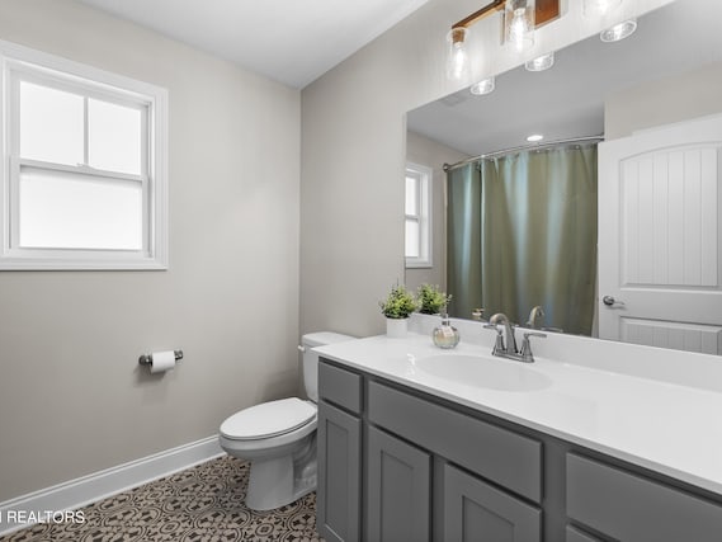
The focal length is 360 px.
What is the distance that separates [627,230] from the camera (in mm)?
1194

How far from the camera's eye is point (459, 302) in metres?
1.73

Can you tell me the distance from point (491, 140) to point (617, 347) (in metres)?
0.98

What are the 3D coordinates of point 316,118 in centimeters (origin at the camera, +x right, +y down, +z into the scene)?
(-31, -107, 257)

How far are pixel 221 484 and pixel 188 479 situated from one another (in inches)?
8.5

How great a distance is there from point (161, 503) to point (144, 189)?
1696 mm

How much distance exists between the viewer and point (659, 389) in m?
1.04

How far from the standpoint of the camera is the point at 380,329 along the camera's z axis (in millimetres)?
2081

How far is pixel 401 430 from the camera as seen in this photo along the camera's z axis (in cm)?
120

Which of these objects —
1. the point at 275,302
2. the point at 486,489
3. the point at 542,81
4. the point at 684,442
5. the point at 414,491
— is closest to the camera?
the point at 684,442

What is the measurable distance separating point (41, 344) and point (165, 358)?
0.54m

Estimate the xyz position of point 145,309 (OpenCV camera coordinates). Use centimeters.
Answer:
(-121, 21, 210)

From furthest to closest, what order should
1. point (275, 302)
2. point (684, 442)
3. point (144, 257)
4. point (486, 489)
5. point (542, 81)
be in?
point (275, 302) → point (144, 257) → point (542, 81) → point (486, 489) → point (684, 442)

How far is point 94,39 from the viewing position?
1.93m

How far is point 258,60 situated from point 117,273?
1.55 meters

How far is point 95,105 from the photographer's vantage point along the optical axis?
80.5 inches

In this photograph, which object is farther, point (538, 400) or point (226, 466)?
point (226, 466)

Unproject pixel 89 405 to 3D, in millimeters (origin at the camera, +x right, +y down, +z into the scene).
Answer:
(-1404, 698, 1947)

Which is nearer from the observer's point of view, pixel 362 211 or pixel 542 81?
pixel 542 81

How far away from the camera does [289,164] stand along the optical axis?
269 centimetres

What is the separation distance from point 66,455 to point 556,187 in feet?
8.57

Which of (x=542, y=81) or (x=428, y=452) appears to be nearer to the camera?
(x=428, y=452)

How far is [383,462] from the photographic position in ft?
4.13
